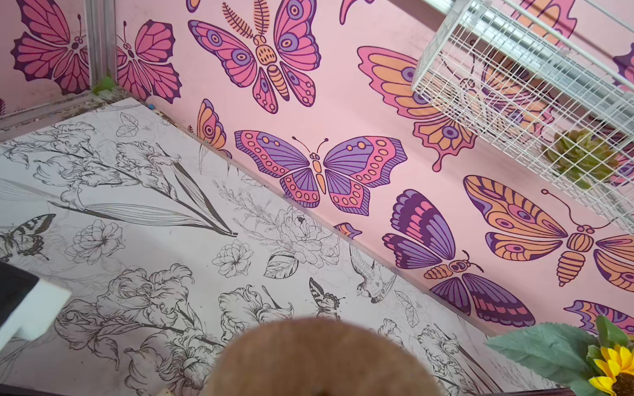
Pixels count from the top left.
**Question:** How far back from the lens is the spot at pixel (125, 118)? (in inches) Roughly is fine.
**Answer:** 21 in

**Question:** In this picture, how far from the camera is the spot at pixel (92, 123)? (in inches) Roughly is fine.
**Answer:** 19 in

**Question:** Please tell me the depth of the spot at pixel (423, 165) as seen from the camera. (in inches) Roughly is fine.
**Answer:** 19 in

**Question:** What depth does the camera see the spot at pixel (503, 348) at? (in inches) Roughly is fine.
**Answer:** 12 in

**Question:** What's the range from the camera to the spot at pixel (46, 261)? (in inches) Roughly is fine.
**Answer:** 13 in

